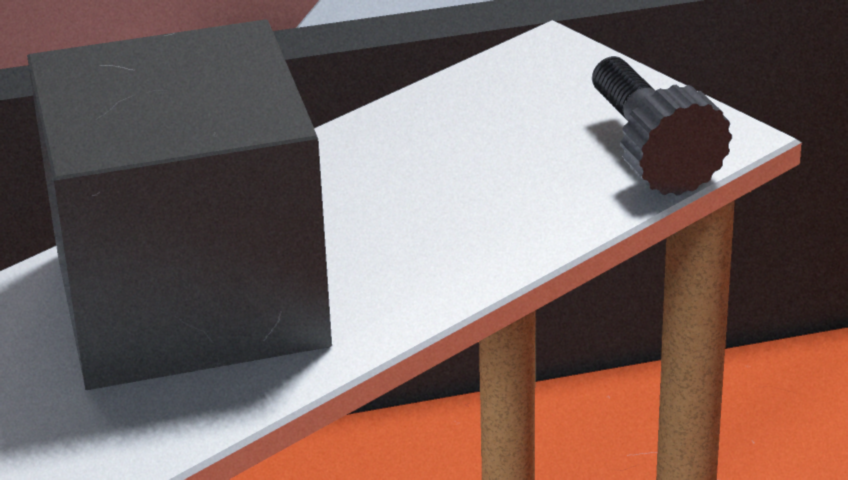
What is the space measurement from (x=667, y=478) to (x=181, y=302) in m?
0.171

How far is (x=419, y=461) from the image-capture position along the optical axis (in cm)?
72.0

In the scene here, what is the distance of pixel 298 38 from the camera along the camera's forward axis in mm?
675

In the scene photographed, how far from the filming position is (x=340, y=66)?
2.196 feet

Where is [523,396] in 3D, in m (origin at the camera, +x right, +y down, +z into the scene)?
(0.028, 0.044, 0.593)

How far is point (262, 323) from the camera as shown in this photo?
43.2 centimetres

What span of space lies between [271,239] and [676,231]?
10.9 cm

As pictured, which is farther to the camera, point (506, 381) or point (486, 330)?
point (506, 381)

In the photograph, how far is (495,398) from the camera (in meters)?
0.593

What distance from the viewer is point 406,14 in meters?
0.686

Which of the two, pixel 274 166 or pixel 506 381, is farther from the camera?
pixel 506 381

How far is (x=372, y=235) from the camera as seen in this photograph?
0.475m

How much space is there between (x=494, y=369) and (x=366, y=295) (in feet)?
0.451

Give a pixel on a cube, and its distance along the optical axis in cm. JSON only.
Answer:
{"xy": [183, 202], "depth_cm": 41.1}

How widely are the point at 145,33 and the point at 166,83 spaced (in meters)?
2.049

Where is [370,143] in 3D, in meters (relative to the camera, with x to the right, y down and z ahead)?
(-0.013, -0.023, 0.508)

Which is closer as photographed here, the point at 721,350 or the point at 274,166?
the point at 274,166

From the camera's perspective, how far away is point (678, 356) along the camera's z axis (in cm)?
52.0
